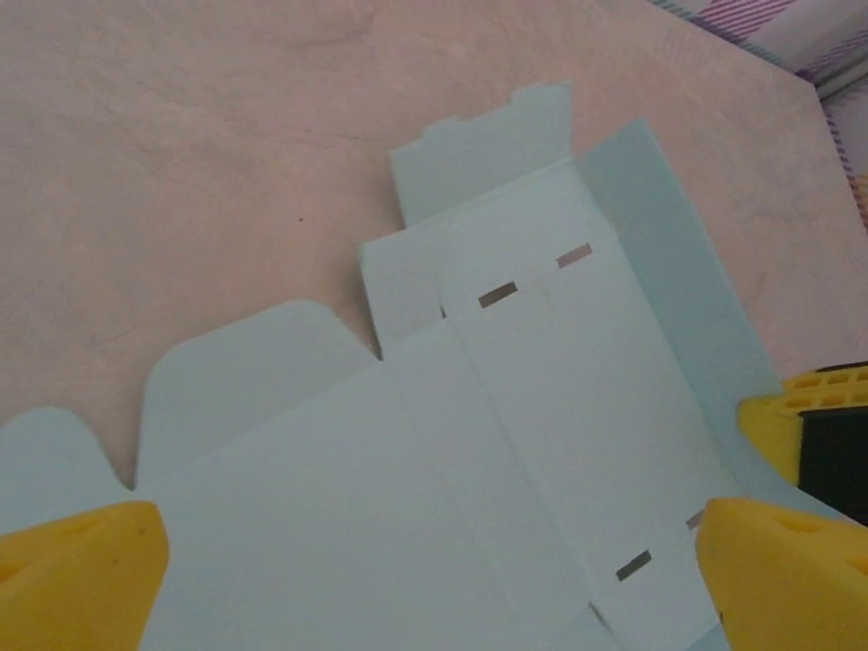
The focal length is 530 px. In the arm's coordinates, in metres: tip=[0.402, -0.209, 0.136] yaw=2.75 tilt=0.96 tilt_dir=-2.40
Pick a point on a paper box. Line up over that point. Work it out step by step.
Paper box: at (516, 448)
Spot straight below the gripper: (256, 533)
Offset right in the picture ≈ 0.117 m
Offset up in the picture ≈ 0.039 m
Picture right, in the arm's axes = (cos(yaw), sin(yaw)) = (cos(2.75), sin(2.75)) = (-0.924, 0.382)
Picture up, in the arm's axes = (-sin(yaw), cos(yaw)) = (-0.382, -0.924)
Move = offset right × picture right + offset up × picture up = 0.117 × (-0.924, 0.382) + 0.039 × (-0.382, -0.924) = (-0.123, 0.009) m
Goal = tip + move = (0.402, -0.209) + (-0.123, 0.009) = (0.279, -0.200) m
Length of the move = √((-0.123)² + 0.009²) = 0.123 m
Already lined up (within 0.02 m)? 0.123 ≥ 0.02, so no
